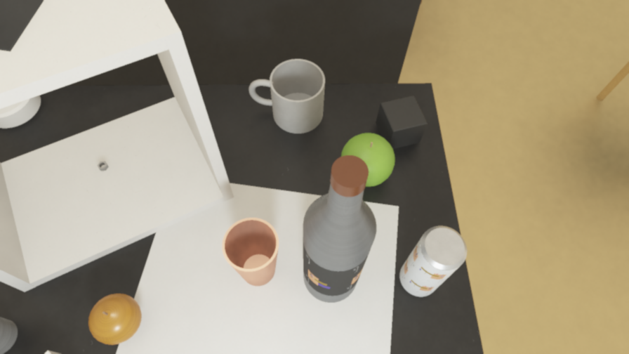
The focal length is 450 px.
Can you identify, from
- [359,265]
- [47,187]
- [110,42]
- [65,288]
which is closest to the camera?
[110,42]

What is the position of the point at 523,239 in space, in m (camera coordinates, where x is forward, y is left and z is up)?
(1.497, -0.702, -0.209)

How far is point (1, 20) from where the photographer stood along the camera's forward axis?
382 mm

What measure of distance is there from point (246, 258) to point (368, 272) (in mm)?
173

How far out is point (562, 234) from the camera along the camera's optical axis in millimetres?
1508

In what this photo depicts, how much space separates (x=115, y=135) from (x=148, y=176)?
3.87 inches

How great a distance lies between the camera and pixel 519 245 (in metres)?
1.486

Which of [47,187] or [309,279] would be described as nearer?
[309,279]

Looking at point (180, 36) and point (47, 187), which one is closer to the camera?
point (180, 36)

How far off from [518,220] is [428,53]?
0.793m

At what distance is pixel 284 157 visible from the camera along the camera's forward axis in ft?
2.334

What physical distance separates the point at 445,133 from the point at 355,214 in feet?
4.541

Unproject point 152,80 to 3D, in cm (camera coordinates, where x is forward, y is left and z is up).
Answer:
(107.5, 39.1, 23.3)

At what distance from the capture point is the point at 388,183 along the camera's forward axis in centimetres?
69.3

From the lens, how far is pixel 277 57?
3.336 ft

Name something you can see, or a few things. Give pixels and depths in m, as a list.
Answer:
- bottle [338, 233]: 0.417 m
- mug [294, 87]: 0.755 m
- can [432, 260]: 0.498 m
- cup [252, 250]: 0.616 m

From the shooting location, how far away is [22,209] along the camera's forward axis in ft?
2.111

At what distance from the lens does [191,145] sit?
70.0 cm
